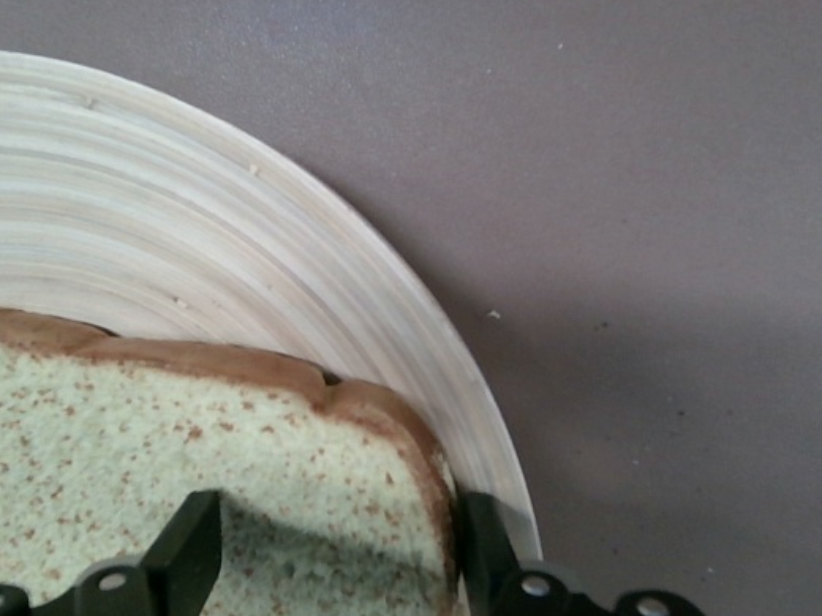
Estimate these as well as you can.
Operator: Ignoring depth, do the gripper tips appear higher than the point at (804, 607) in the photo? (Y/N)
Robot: Y
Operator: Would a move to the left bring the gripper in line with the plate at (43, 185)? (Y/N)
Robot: Y
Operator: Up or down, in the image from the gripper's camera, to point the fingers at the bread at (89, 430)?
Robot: up
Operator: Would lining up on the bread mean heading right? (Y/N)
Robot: N
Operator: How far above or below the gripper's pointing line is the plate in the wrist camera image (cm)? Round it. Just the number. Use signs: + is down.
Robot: -9
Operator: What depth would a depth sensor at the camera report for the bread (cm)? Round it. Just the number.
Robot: 16
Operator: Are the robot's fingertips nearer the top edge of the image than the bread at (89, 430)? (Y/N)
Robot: N
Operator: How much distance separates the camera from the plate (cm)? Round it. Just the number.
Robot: 16
